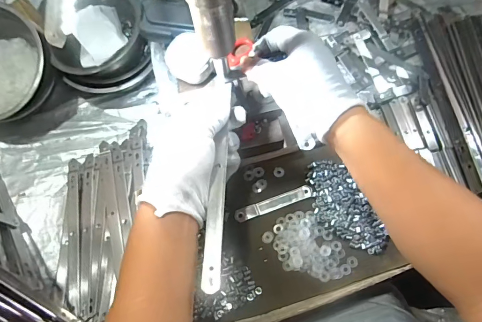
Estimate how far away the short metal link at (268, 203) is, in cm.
42.4
